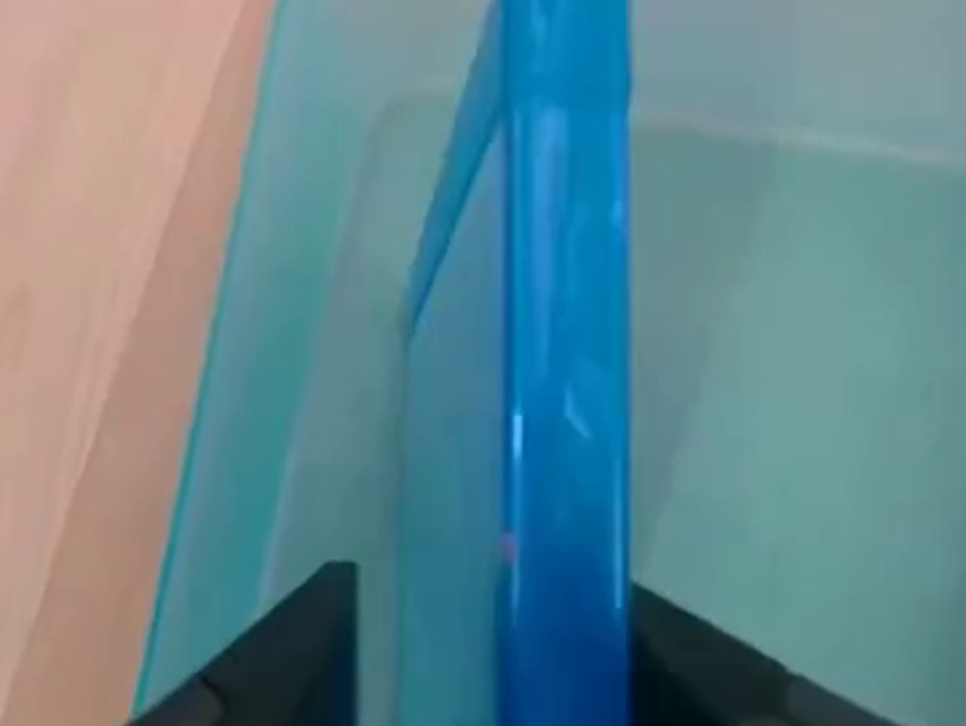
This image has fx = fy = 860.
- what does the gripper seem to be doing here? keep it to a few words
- picking up or placing a blue case
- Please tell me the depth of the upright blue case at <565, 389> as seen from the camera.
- approx. 2.9 inches
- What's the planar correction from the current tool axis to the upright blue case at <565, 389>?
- 0.3 inches right / 1.4 inches up
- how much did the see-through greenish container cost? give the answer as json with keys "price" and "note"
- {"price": null, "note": "can't tell from the photo"}
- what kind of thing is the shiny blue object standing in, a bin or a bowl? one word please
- bin
